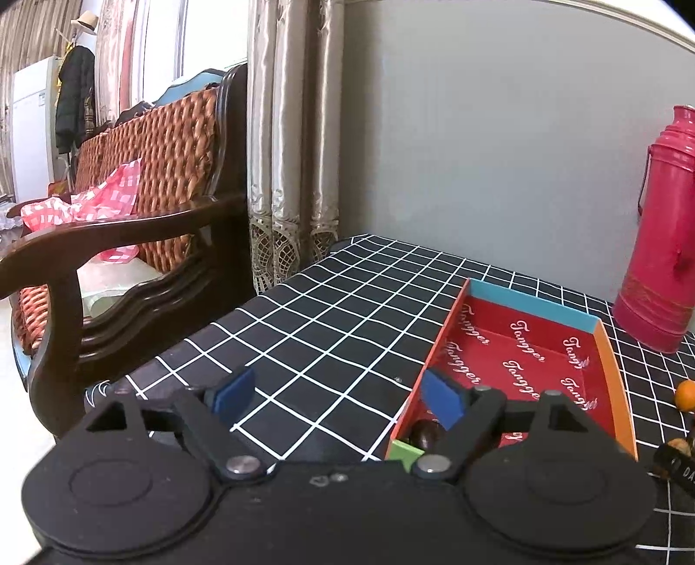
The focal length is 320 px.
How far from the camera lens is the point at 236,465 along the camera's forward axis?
58 millimetres

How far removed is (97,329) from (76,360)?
80 millimetres

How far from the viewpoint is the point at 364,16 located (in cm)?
48.6

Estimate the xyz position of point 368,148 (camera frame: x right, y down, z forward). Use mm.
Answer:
(55, -296, 606)

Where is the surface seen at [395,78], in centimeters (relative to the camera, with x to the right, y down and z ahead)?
(10.6, -41.6, 51.6)

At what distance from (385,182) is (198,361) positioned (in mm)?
492

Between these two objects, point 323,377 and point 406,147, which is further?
point 406,147

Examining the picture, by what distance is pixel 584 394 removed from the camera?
24.4 centimetres

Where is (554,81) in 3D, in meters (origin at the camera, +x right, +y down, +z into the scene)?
(0.358, -0.359, 0.363)

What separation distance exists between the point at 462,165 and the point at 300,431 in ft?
1.669

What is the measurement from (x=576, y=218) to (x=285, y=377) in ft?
1.698

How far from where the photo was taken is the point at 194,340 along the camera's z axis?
1.020 ft

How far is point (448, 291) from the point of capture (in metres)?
0.432

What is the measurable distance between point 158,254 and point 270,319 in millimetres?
589

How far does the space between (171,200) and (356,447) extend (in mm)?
744

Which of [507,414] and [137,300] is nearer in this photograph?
[507,414]

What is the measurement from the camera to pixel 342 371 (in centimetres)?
28.5

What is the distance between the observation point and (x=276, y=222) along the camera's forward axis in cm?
58.9

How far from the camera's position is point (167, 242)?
725 millimetres

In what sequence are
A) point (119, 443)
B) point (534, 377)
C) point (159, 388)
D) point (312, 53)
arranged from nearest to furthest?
point (119, 443)
point (159, 388)
point (534, 377)
point (312, 53)

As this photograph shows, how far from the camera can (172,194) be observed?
70.5 cm

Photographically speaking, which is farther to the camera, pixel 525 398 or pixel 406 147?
pixel 406 147

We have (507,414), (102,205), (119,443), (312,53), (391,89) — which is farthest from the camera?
(102,205)
